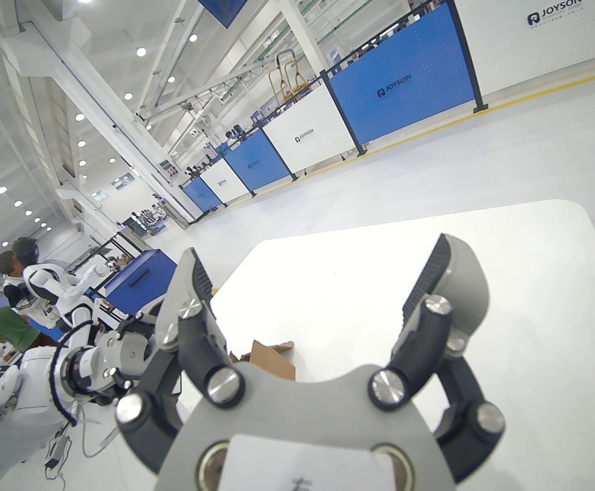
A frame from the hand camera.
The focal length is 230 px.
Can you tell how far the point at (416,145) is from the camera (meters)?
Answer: Approx. 2.54 m.
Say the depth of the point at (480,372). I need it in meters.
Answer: Approx. 0.28 m.
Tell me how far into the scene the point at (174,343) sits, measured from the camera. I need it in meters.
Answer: Approx. 0.08 m.
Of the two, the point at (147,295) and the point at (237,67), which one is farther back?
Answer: The point at (237,67).
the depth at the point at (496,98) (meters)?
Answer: Approx. 2.14 m.
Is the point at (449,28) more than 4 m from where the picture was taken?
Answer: Nope.
